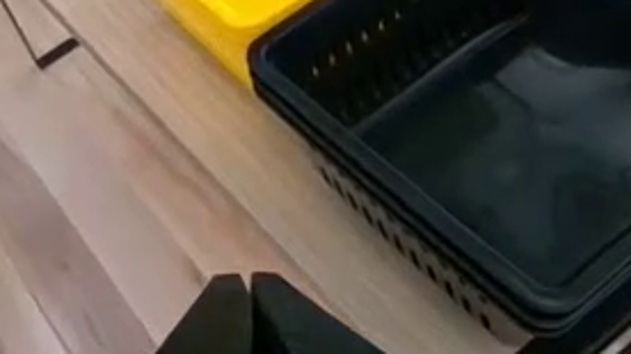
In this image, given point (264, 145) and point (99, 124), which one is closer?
point (264, 145)

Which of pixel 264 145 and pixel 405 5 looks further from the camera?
pixel 264 145

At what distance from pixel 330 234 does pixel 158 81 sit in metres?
0.10

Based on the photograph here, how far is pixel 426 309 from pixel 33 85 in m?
0.38

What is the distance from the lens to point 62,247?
0.44 m

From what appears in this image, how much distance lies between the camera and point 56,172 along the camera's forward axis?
1.544ft

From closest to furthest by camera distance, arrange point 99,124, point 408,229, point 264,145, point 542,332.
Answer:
point 542,332 < point 408,229 < point 264,145 < point 99,124

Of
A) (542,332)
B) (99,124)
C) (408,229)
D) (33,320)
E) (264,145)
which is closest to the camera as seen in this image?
(542,332)

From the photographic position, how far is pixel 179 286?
0.42 m

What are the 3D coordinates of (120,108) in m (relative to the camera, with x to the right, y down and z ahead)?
(-0.135, -0.047, 0.497)

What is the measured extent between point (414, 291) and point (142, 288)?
0.22 meters

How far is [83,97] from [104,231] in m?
0.12

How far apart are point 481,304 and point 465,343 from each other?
0.03 meters

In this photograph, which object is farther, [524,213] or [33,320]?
[33,320]

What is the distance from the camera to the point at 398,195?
19.0 cm

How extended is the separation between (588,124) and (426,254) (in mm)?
75

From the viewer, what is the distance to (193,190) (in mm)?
454

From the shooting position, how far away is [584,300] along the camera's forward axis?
16.8 cm

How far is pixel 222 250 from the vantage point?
42.9cm

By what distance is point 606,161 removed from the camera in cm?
24.4

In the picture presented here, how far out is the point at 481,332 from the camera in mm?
232

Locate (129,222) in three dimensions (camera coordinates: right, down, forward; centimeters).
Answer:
(-11.5, 2.8, 44.4)

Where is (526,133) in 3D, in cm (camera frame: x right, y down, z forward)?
(6.6, -1.4, 25.2)
